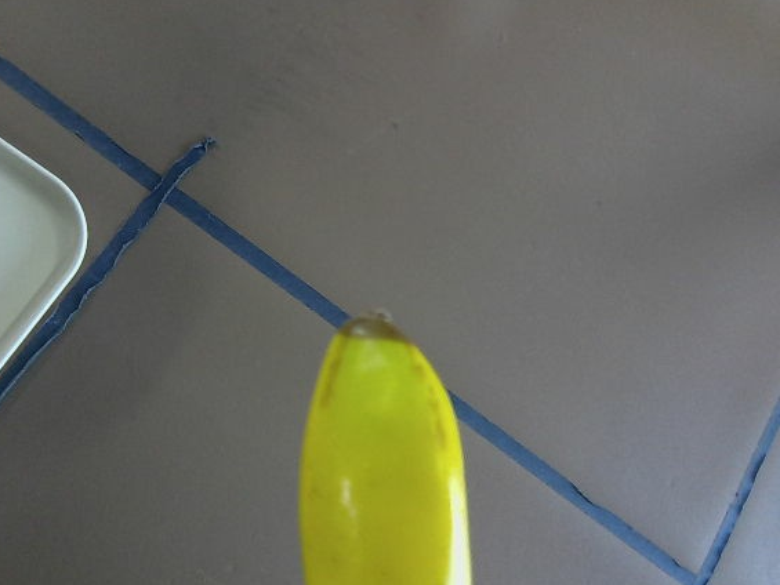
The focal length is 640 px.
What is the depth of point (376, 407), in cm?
14.2
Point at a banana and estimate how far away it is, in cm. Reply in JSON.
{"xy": [383, 497], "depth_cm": 13.6}
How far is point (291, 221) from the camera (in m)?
0.349
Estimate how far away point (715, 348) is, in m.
0.418
